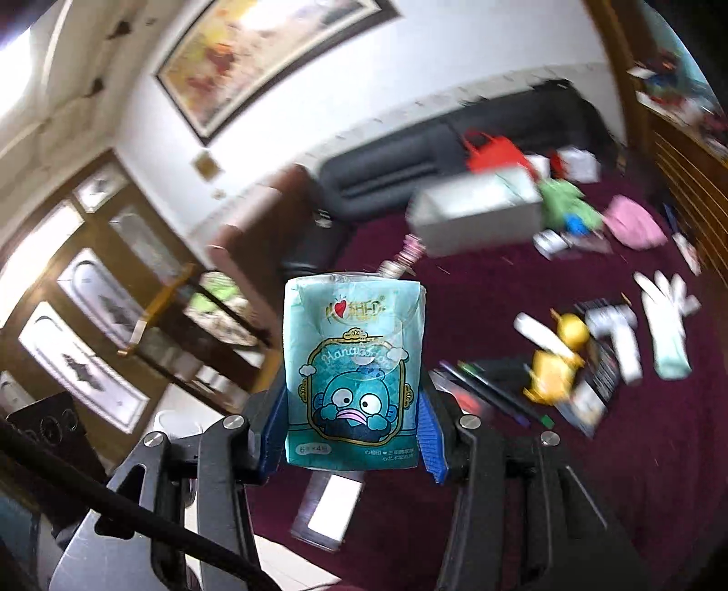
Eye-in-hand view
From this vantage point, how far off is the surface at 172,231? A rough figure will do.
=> 289 centimeters.
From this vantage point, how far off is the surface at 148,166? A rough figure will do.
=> 230 centimeters.
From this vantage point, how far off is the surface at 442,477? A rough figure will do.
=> 7 centimeters.
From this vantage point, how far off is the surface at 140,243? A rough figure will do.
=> 256 centimeters.
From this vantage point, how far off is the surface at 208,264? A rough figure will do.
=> 321 centimeters.
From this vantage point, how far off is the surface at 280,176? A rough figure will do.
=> 178 centimeters.
